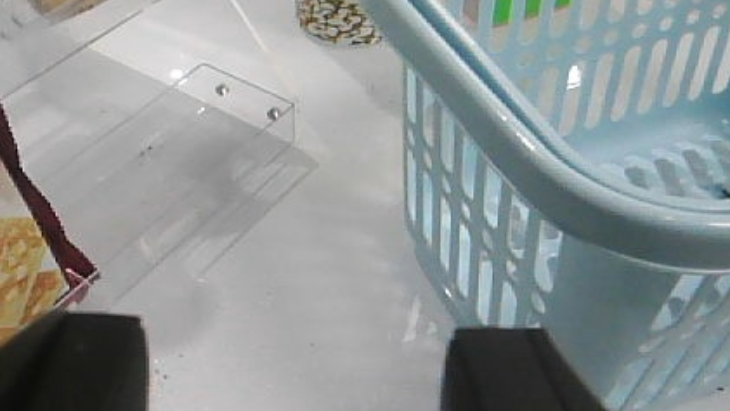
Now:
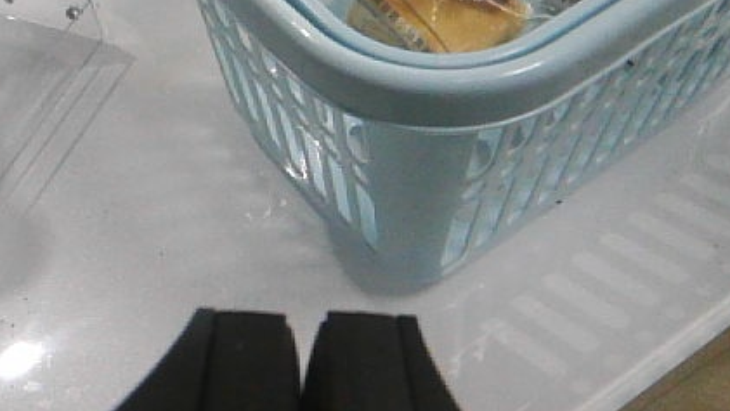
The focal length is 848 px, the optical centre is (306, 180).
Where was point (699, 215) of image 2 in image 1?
out of view
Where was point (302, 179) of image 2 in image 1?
[463, 304]
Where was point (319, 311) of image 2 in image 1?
out of view
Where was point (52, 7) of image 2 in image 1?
[256, 106]
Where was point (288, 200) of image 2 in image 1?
[438, 324]
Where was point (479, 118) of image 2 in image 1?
[683, 261]
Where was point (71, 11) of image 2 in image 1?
[273, 112]
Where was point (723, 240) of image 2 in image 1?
out of view
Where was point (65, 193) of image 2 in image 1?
[233, 270]
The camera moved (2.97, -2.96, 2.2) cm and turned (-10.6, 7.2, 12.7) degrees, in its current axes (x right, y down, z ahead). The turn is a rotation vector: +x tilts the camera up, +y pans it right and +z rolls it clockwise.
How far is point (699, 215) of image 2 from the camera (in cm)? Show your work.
Same point in image 1: out of view, so can't triangulate
Depth by eye ≈ 42.4 cm
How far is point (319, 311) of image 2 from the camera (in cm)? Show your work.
Same point in image 1: out of view, so can't triangulate
Depth by eye ≈ 40.8 cm
